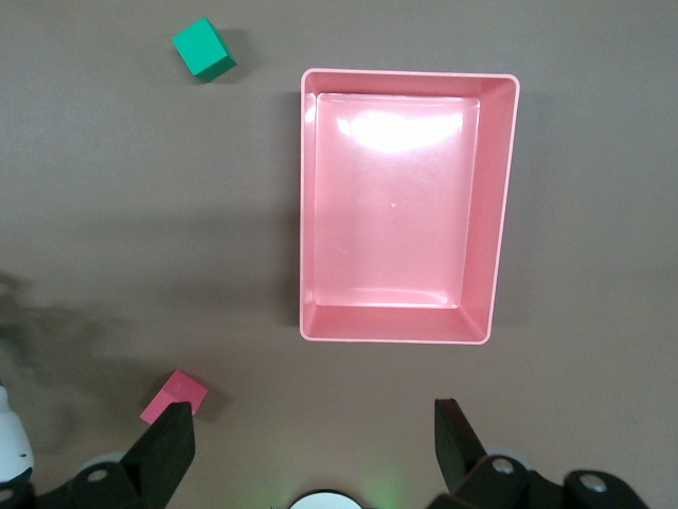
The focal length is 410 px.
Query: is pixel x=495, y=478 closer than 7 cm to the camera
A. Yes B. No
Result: B
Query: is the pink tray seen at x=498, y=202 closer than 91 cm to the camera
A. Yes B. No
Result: A
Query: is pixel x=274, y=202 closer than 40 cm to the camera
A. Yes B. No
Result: B
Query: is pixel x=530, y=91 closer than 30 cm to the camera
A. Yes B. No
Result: B
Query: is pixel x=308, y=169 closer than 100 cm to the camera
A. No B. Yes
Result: B
